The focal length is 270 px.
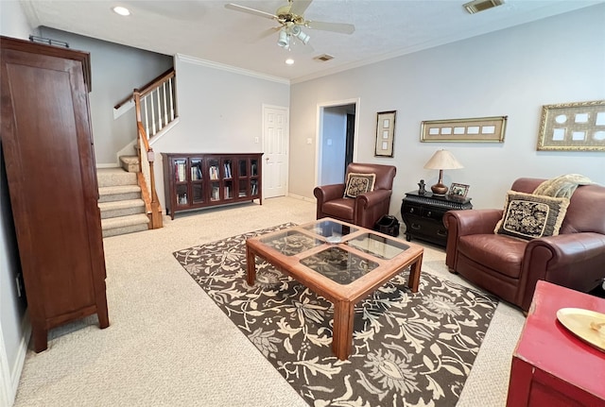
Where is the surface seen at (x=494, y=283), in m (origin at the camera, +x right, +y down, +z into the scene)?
(1.55, 0.65, 2.17)

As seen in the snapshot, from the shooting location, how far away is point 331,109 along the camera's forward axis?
18.5 ft

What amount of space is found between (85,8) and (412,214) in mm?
4386

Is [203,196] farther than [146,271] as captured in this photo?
Yes

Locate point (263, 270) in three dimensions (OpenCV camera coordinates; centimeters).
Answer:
(-38, 65, 260)

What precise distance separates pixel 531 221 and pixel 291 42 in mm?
3353

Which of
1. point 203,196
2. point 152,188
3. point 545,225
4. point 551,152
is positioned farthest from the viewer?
point 203,196

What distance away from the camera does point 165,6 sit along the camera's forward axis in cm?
279

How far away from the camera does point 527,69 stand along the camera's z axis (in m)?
2.86

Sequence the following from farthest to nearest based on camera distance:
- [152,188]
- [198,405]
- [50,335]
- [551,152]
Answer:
[152,188], [551,152], [50,335], [198,405]

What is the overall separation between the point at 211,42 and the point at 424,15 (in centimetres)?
275

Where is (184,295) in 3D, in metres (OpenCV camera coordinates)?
(-0.95, 0.74, 2.19)

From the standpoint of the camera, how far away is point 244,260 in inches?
111

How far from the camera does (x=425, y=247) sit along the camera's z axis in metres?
3.35

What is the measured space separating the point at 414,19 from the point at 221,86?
340cm

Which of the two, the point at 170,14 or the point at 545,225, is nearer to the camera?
the point at 545,225

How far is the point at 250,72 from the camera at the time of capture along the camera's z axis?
17.3ft

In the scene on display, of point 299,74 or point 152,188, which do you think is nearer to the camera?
point 152,188

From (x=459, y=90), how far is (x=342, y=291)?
3.17 m

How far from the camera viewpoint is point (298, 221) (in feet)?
14.1

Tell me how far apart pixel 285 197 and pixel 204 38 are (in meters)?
3.43

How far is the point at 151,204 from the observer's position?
12.3 ft

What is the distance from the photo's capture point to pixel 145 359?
154 cm
